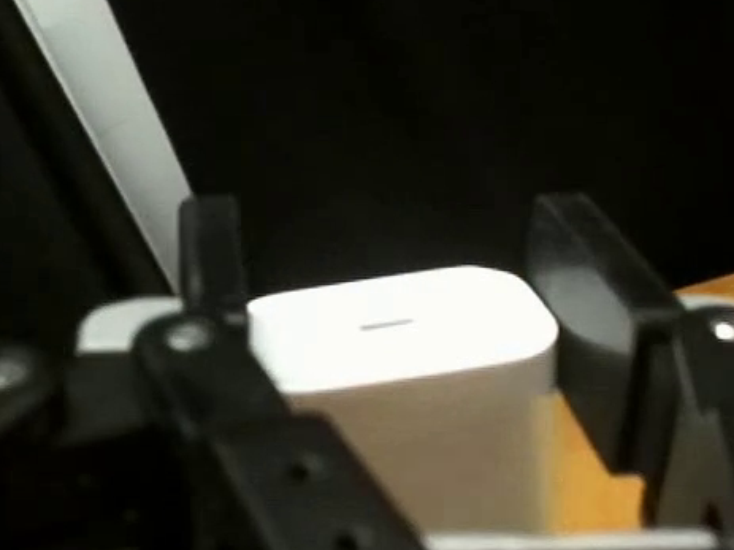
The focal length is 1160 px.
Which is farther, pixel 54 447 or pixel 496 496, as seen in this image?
pixel 496 496

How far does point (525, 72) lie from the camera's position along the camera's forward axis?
0.725 meters

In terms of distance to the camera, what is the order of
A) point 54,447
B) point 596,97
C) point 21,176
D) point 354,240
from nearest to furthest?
point 54,447 → point 21,176 → point 596,97 → point 354,240

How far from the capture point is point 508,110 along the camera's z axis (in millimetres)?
739

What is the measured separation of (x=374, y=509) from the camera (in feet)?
0.301

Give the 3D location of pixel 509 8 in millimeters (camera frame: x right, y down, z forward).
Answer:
(85, -161, 709)

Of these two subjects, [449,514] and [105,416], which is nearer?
[105,416]

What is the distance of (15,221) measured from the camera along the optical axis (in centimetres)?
67.7

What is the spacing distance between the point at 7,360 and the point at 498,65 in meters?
0.638

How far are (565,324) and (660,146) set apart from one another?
0.597 metres

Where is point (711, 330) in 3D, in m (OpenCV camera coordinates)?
(0.037, 0.006, 0.132)

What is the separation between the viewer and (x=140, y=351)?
122 millimetres

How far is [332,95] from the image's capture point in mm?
746

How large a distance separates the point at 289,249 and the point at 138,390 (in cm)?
67.8

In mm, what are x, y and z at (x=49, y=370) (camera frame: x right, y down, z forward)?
(-32, 10, 115)

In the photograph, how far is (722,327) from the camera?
132mm

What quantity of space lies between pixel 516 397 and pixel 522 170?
0.608 metres

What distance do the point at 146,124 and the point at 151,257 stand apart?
6.36 inches

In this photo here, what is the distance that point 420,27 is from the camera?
2.358ft

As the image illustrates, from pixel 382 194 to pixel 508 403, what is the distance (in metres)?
0.618

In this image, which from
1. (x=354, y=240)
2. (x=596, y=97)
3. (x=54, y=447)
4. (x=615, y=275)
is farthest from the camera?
(x=354, y=240)

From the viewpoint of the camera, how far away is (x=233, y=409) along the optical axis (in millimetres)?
105

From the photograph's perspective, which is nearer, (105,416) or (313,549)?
(313,549)
